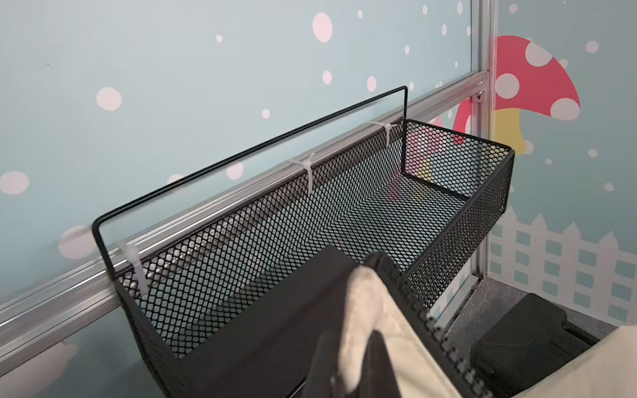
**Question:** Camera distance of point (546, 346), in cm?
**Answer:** Depth: 55.2 cm.

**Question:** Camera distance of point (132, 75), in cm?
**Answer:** Depth: 26.9 cm.

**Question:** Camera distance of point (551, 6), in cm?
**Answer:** Depth: 53.3 cm.

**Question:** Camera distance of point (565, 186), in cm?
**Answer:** Depth: 63.7 cm.

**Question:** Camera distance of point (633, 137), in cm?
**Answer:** Depth: 52.8 cm.

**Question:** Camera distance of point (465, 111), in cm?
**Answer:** Depth: 66.7 cm.

